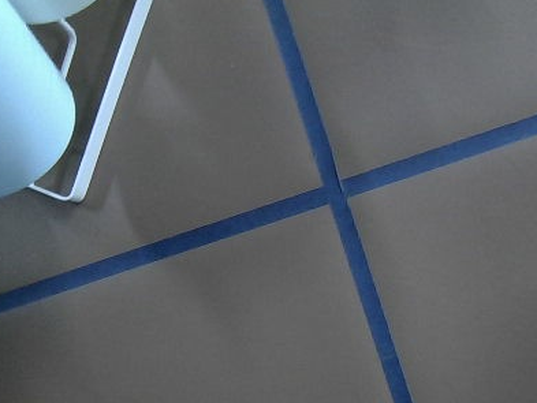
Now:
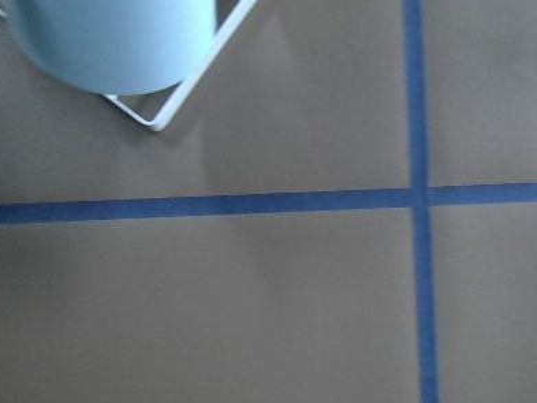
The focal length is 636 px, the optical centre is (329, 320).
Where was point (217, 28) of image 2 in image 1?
[99, 89]
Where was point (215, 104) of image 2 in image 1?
[123, 161]
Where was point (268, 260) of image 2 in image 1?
[211, 290]
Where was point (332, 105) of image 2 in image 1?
[229, 130]
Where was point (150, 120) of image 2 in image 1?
[68, 195]
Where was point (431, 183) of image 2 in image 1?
[342, 176]
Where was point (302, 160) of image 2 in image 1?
[216, 189]
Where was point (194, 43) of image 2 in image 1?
[50, 130]
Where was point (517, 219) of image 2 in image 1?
[435, 186]
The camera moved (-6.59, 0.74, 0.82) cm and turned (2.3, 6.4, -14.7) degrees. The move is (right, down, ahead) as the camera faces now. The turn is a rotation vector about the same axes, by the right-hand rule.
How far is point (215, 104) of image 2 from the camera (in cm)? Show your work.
In image 1: (123, 161)
Lens distortion: small
Corrected for the turn = (123, 161) rotated by (-2.3, -6.4, 14.7) degrees = (91, 124)
Disparity in x = 91 - 215 = -124 px
Pixels from centre = 91 - 329 = -238 px
Depth = (focal length * move right - pixels from centre * move ahead) / disparity = (636 * (-6.59) - (-238) * 0.82) / (-124) = (-4191.24 - (-195.16)) / (-124) = -3996.08 / (-124) = 32.2 cm
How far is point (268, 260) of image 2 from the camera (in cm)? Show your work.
In image 1: (211, 290)
Lens distortion: small
Corrected for the turn = (211, 290) rotated by (-2.3, -6.4, 14.7) degrees = (145, 276)
Disparity in x = 145 - 268 = -123 px
Pixels from centre = 145 - 329 = -184 px
Depth = (focal length * move right - pixels from centre * move ahead) / disparity = (636 * (-6.59) - (-184) * 0.82) / (-123) = (-4191.24 - (-150.88)) / (-123) = -4040.36 / (-123) = 32.8 cm
